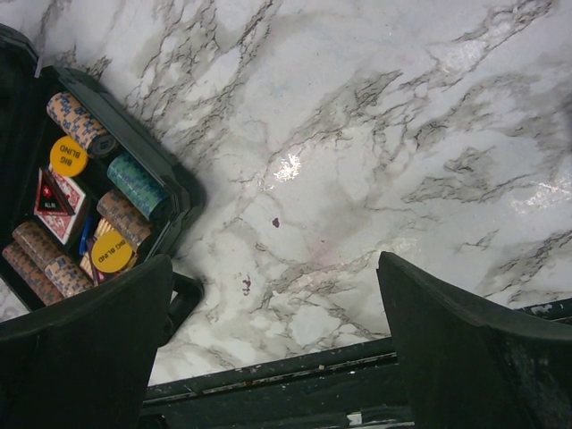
the point at (147, 207) vs the point at (444, 329) depth delta = 25.8 cm
the point at (71, 214) vs the point at (24, 407) depth delta = 36.2 cm
the point at (306, 306) vs the point at (72, 407) depth delta = 27.5 cm
lens-to-point at (155, 157) distance = 34.5 cm
dist the point at (306, 306) to the point at (155, 157) = 21.1 cm
est. distance the point at (444, 329) to the point at (71, 214) = 46.1 cm
